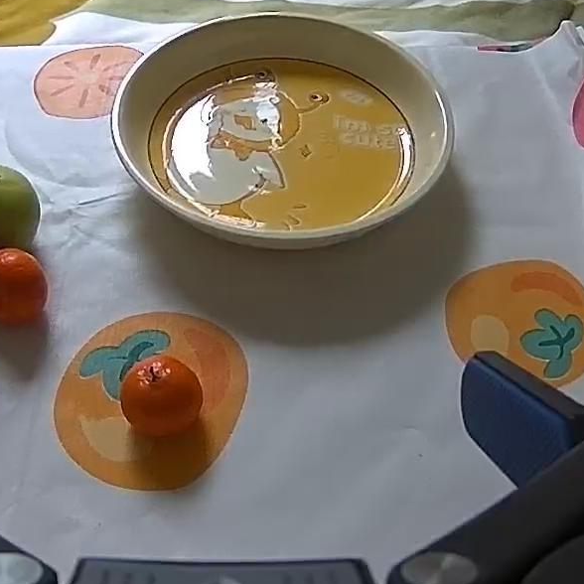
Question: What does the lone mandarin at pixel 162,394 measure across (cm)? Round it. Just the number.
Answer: 4

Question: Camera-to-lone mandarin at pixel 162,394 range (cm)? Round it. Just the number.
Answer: 32

